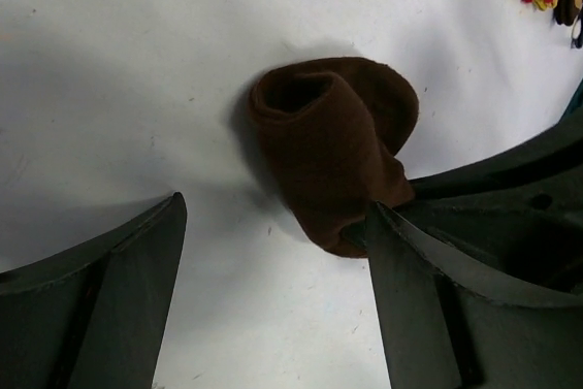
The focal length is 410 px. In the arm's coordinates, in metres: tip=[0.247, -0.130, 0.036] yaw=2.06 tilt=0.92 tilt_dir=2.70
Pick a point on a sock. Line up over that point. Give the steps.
Sock: at (329, 152)
Going straight down, the gripper lands at: (227, 183)
Gap right in the image ≈ 0.020 m
Gap up in the image ≈ 0.019 m
Image right, in the arm's axes = (cos(yaw), sin(yaw)) = (cos(2.06), sin(2.06)) = (-0.470, 0.883)
Image up, in the arm's axes = (-sin(yaw), cos(yaw)) = (-0.883, -0.470)
Move = gap right * image right + gap up * image up = 0.020 * (-0.470, 0.883) + 0.019 * (-0.883, -0.470) = (-0.026, 0.009) m
New position = tip + move = (0.247, -0.130) + (-0.026, 0.009) = (0.221, -0.121) m
Distance to move = sqrt((-0.026)^2 + 0.009^2) = 0.028 m
Already lined up (within 0.02 m)? 0.028 >= 0.02, so no
